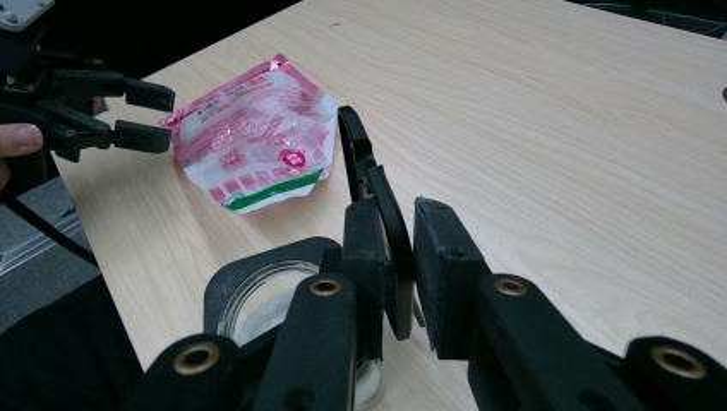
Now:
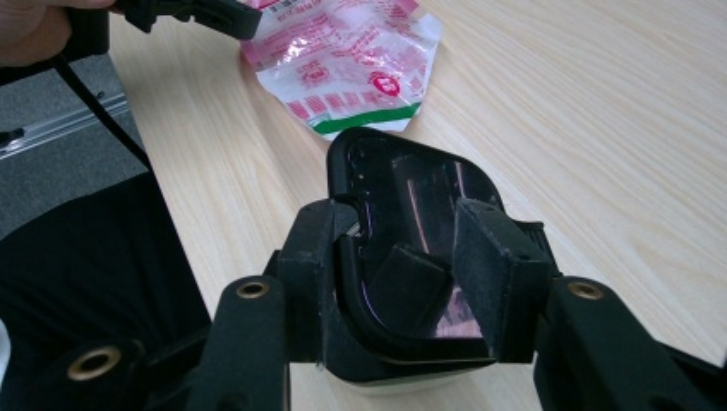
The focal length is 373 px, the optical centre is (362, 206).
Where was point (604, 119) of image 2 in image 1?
[484, 153]
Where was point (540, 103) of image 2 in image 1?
[431, 149]
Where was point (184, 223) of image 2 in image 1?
[128, 312]
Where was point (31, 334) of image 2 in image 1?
out of view
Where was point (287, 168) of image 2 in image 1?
[218, 246]
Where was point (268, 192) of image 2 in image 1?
[202, 270]
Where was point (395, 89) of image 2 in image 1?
[301, 161]
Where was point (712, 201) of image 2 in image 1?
[578, 205]
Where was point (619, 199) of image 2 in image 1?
[503, 218]
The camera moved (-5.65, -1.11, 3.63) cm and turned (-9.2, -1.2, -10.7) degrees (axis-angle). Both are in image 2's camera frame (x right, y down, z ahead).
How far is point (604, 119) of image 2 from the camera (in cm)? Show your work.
In image 1: (484, 153)
Lens distortion: small
Corrected for the turn = (484, 153) rotated by (9.2, 1.2, 10.7) degrees = (510, 115)
Parallax in x = 510 - 604 = -94 px
Pixels from centre = 510 - 362 = 148 px
Depth = (focal length × move right - pixels from centre × move ahead) / parallax = (373 × (-5.65) - 148 × 3.63) / (-94) = (-2107.45 - 537.24) / (-94) = -2644.69 / (-94) = 28.1 cm
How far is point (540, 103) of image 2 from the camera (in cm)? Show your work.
In image 1: (431, 149)
Lens distortion: small
Corrected for the turn = (431, 149) rotated by (9.2, 1.2, 10.7) degrees = (457, 101)
Parallax in x = 457 - 540 = -83 px
Pixels from centre = 457 - 362 = 95 px
Depth = (focal length × move right - pixels from centre × move ahead) / parallax = (373 × (-5.65) - 95 × 3.63) / (-83) = (-2107.45 - 344.85) / (-83) = -2452.3 / (-83) = 29.5 cm
